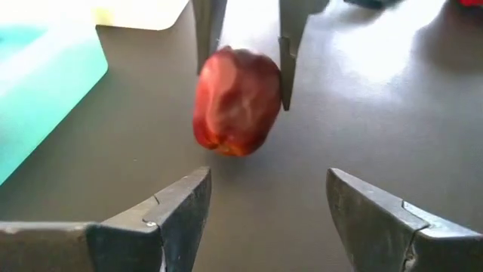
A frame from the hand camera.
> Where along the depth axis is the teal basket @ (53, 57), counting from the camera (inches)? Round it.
about 8 inches
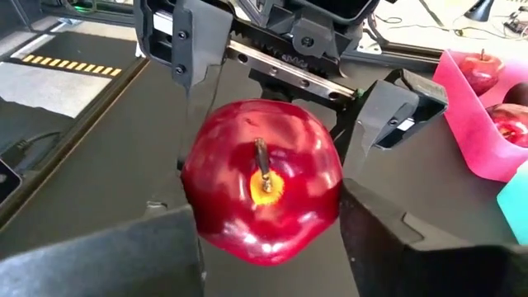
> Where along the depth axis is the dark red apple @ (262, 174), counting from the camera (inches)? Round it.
about 4 inches
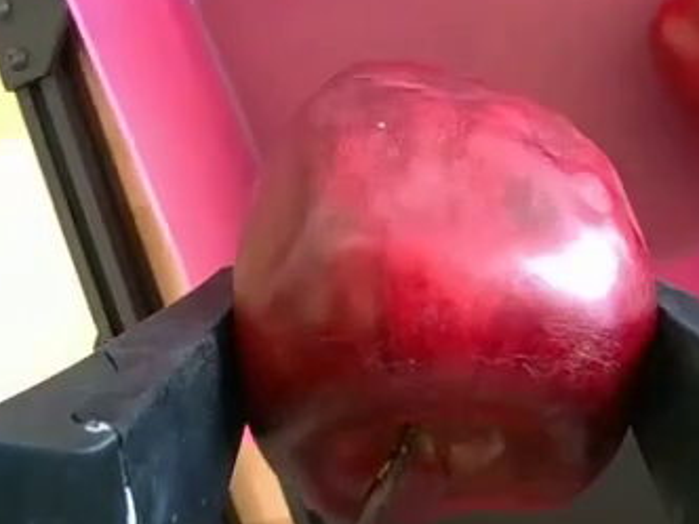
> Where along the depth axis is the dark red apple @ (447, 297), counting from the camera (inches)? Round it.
about 3 inches
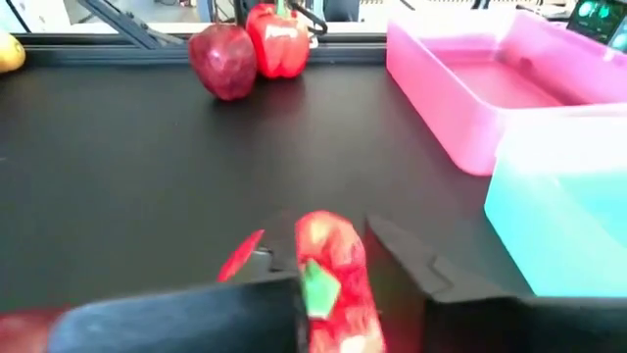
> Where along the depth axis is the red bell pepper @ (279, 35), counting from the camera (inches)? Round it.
about 14 inches
